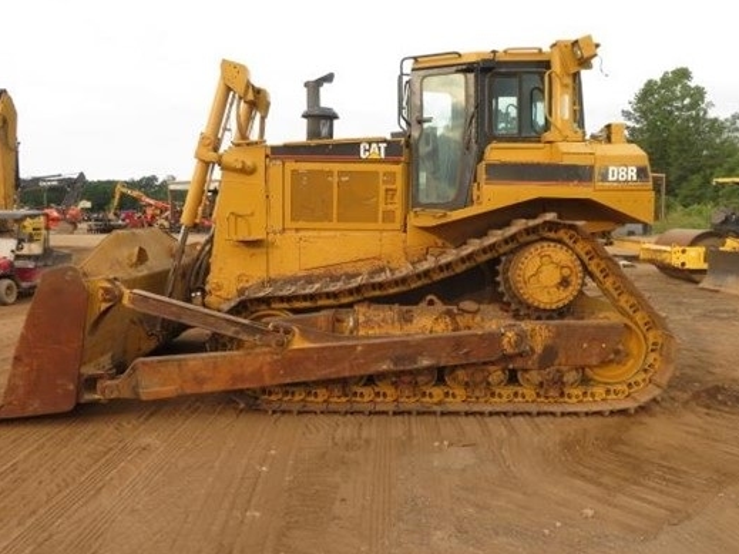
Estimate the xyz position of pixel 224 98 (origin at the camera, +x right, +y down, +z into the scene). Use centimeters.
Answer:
(-138, -169, 645)

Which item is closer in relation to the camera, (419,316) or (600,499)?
(600,499)

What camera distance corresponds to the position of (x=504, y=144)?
227 inches

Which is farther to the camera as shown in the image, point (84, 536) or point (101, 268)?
point (101, 268)

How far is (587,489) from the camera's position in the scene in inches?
167

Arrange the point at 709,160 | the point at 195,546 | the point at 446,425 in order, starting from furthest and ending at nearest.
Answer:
the point at 709,160 → the point at 446,425 → the point at 195,546

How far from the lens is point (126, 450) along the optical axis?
4.80 metres

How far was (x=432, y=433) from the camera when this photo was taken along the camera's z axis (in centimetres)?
516

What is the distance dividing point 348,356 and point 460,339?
2.89 feet

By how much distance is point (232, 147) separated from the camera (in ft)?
20.7

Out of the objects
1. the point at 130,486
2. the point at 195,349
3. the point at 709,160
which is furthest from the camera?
the point at 709,160

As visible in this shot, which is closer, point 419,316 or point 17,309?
point 419,316

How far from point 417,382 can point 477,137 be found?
7.07ft

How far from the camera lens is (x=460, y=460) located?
4648 mm

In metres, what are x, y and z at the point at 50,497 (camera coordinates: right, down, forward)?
(-1.89, 1.31, 4.07)

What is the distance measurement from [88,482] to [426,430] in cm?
238

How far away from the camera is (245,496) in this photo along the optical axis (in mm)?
4095

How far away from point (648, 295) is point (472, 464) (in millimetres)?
9900

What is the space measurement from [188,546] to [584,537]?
2064 mm

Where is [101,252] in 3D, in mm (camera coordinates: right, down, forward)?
(-2335, -212, 5942)

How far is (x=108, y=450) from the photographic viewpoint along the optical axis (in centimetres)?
480

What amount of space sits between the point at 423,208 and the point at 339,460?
2413mm

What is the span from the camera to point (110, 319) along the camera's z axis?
5.71 meters
